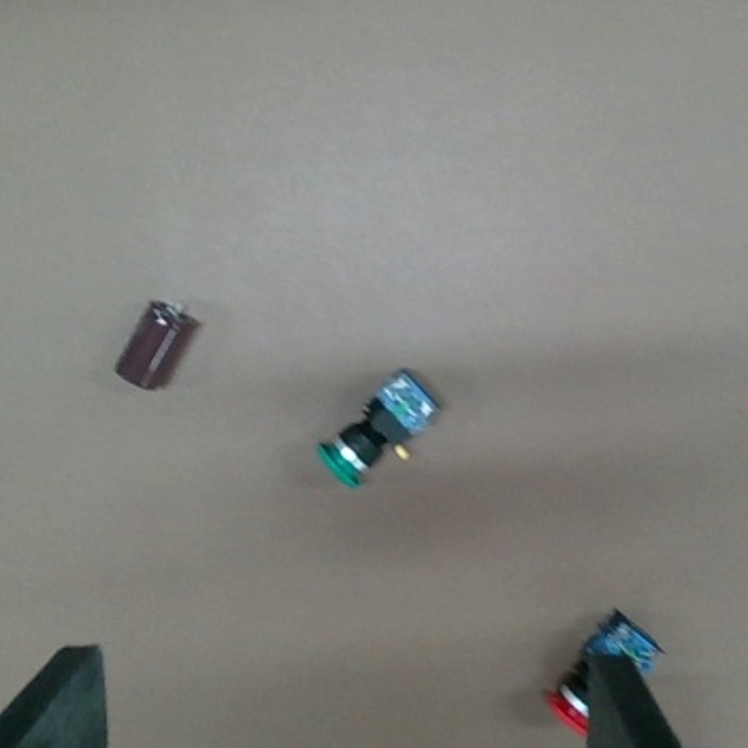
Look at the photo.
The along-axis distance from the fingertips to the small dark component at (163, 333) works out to 36 cm.
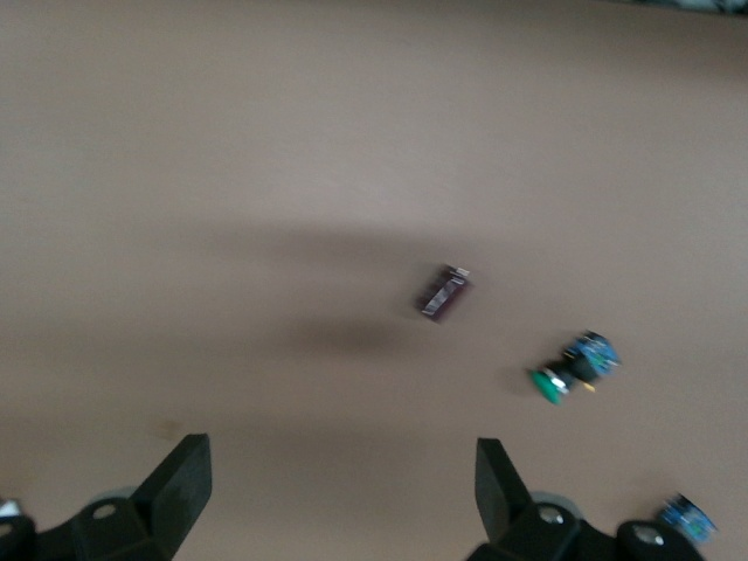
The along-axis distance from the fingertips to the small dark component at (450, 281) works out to 27 cm.
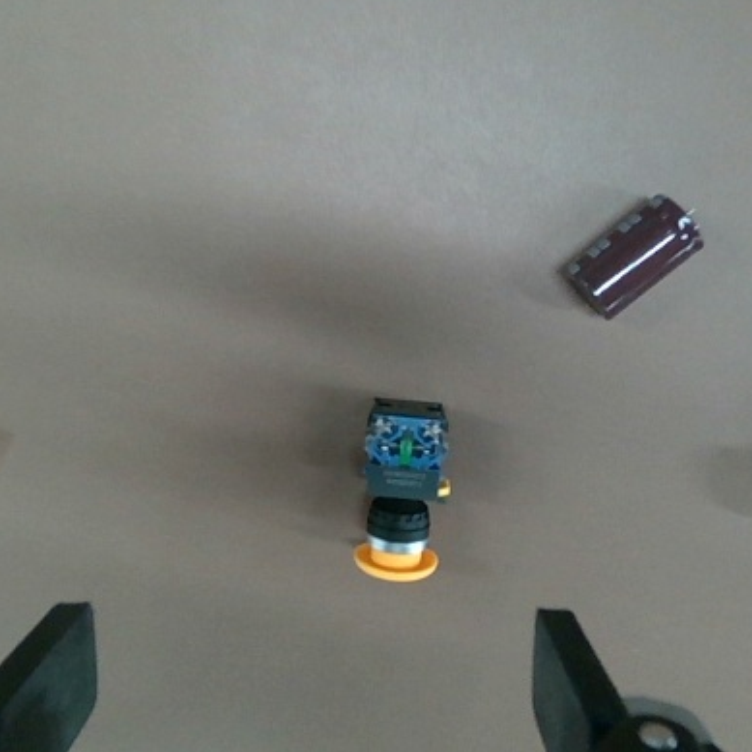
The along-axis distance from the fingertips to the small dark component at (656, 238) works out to 16 cm.
